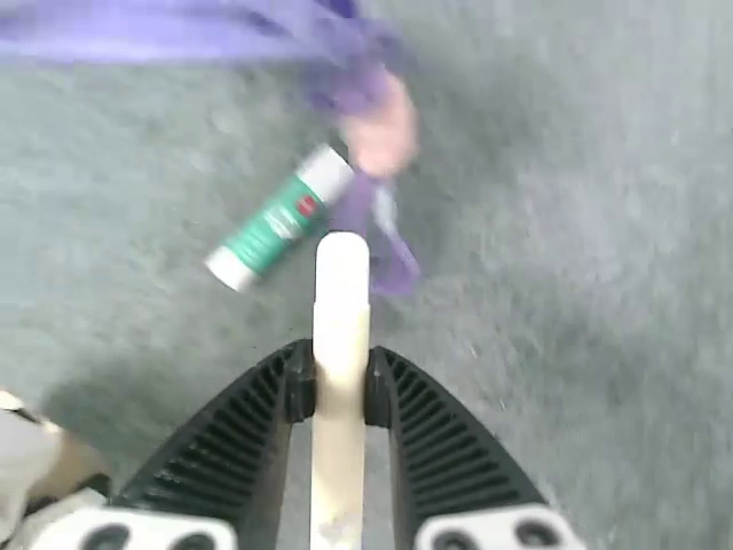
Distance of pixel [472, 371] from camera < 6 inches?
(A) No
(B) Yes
(A) No
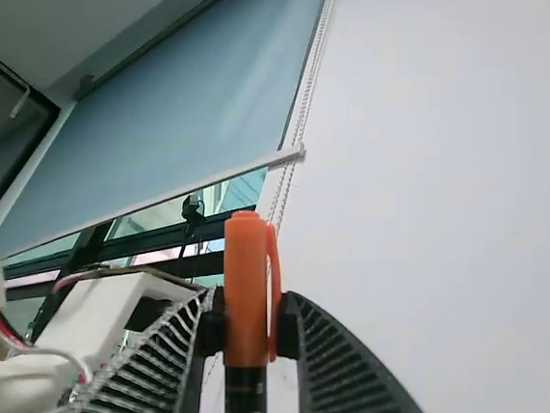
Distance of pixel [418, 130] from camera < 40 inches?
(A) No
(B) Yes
(B) Yes
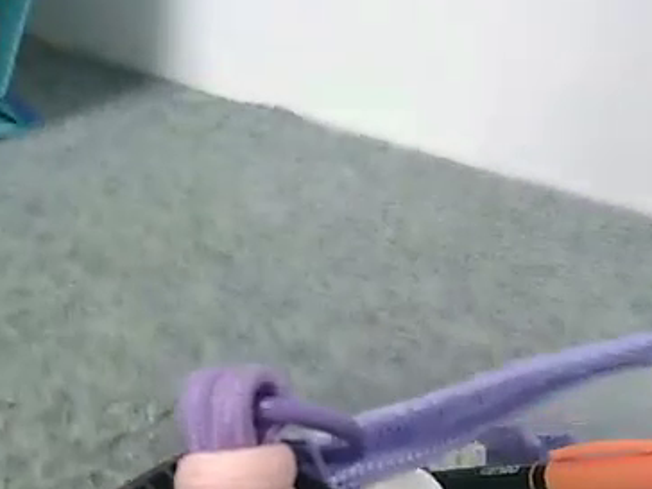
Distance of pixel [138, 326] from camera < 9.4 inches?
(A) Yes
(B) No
(B) No
